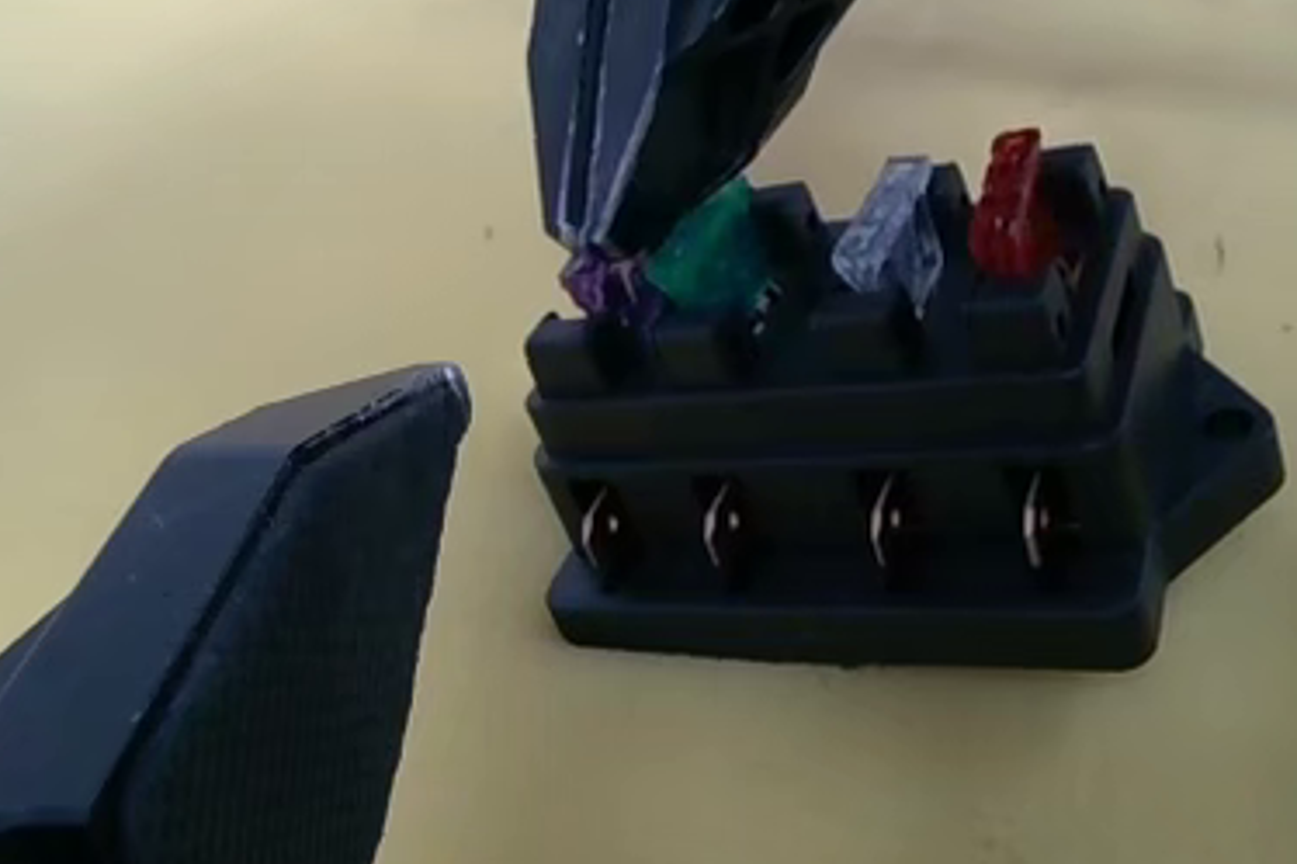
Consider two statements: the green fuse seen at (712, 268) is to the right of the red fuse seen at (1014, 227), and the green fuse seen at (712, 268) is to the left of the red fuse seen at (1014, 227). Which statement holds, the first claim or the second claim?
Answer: the second claim
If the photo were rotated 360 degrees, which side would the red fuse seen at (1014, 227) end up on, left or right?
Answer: right
